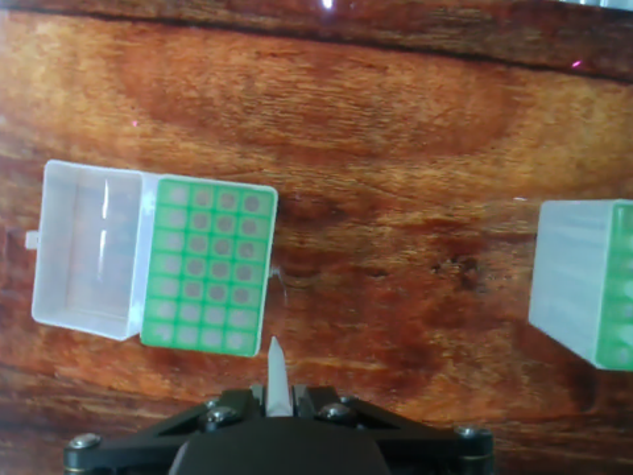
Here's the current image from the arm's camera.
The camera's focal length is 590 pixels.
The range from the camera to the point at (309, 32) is 545 millimetres.
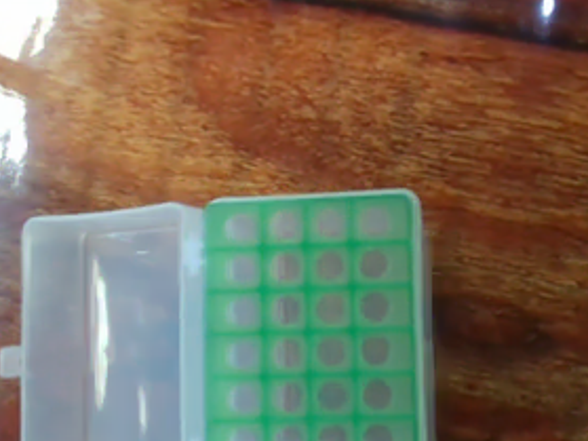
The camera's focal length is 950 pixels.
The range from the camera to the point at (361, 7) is 521 millimetres.
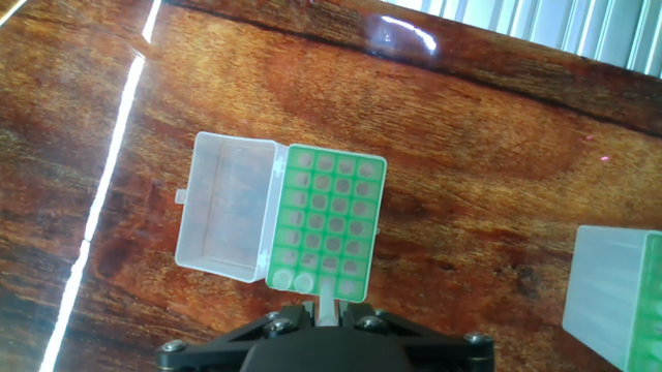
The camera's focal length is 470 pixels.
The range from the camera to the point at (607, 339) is 438 millimetres.
